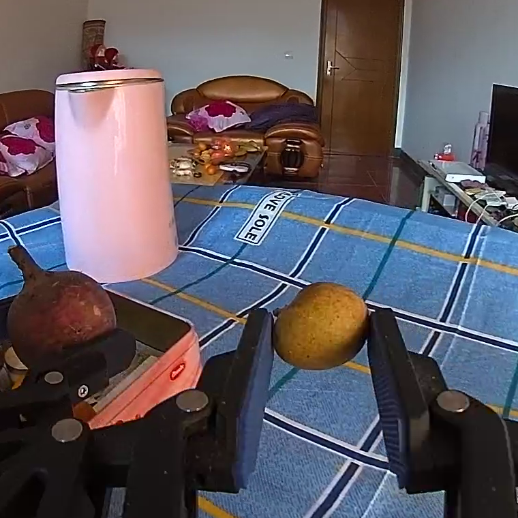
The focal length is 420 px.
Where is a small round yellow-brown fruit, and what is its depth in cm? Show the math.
Pixel: (321, 328)
Edge pixels: (320, 282), (320, 369)
Size in the image = 369 - 282 = 87 px
True size ≈ 2.5 cm
Distance from the camera = focal length × true size / size in the image = 420 × 2.5 / 87 = 12.1 cm
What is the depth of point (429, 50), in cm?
357.5
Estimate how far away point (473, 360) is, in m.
0.314
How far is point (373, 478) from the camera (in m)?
0.208
